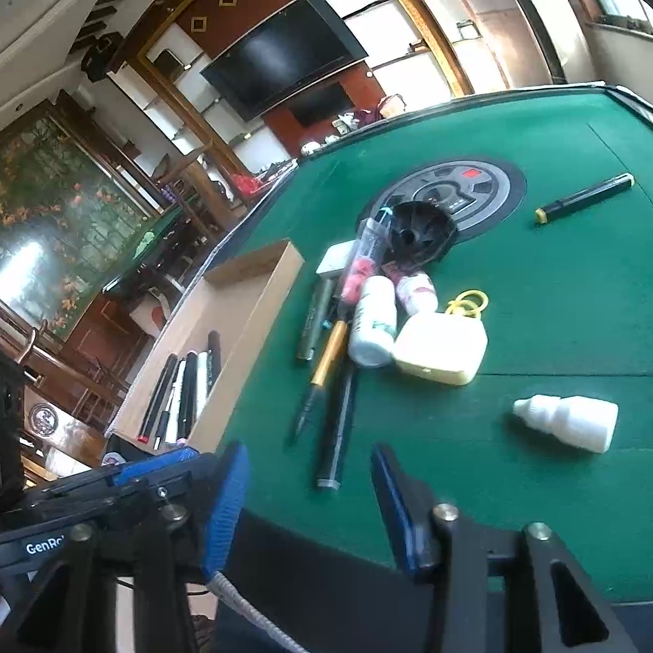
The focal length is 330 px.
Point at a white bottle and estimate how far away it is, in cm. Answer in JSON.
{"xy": [373, 327], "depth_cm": 22.1}
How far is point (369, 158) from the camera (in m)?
0.499
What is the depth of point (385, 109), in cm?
171.5
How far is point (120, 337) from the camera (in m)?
2.584
